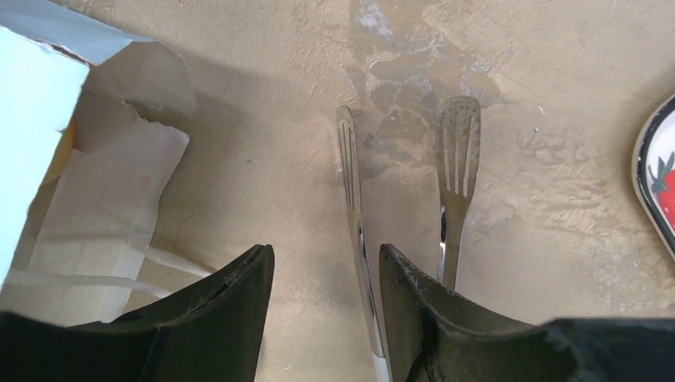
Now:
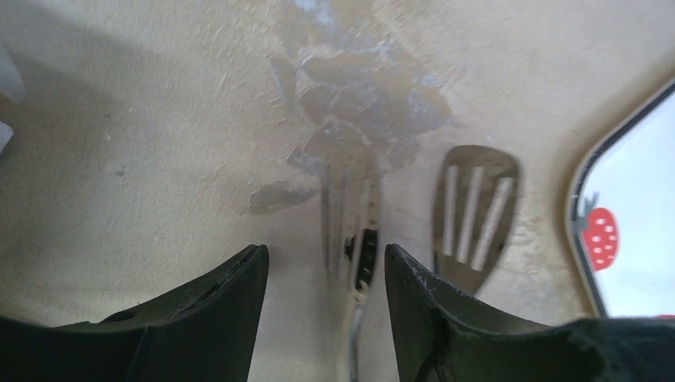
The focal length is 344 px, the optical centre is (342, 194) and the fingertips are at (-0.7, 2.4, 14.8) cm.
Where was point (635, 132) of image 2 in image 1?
out of view
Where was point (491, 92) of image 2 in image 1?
[540, 69]
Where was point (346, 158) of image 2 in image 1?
[410, 138]
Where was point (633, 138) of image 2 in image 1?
out of view
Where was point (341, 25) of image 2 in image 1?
[398, 33]
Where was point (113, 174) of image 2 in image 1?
[244, 162]
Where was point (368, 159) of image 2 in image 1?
[428, 138]
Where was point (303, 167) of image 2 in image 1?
[376, 148]
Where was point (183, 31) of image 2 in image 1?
[284, 57]
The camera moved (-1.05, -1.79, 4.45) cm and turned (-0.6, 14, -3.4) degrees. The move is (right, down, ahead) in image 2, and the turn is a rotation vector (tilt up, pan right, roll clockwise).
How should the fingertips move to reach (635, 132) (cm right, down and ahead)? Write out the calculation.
Match in image 1: out of view, so can't triangulate
Depth by eye ≈ 23.3 cm
Right of the camera ≈ 20.2 cm
Down from the camera ≈ -4.3 cm
Offset = (right, down, depth) - fingertips = (20.2, -4.3, 23.3) - (-0.7, 2.4, 14.8) = (20.9, -6.7, 8.5) cm
Would closing now pinch that exact spot? no
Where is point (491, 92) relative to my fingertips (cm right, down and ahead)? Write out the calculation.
Match in image 1: (540, 69)
Lens distortion: small
Without the rotation = (540, 69) rotated by (0.6, -14, 3.4) degrees = (447, 86)
Shift in x = 447 - 491 = -44 px
Pixels from centre = 447 - 342 = 105 px
Depth = (focal length * move right - pixels from centre * move ahead) / shift = (344 * (-1.05) - 105 * 4.45) / (-44) = (-361.2 - 467.25) / (-44) = -828.45 / (-44) = 18.8 cm
Right of the camera = (x - centre x) * depth / focal length = (491 - 342) * 18.8 / 344 = 8.1 cm
Down from the camera = (y - centre y) * depth / focal length = (92 - 194) * 18.8 / 344 = -5.6 cm
Offset = (right, down, depth) - fingertips = (8.1, -5.6, 18.8) - (-0.7, 2.4, 14.8) = (8.8, -8.0, 4.0) cm
Would closing now pinch that exact spot? no
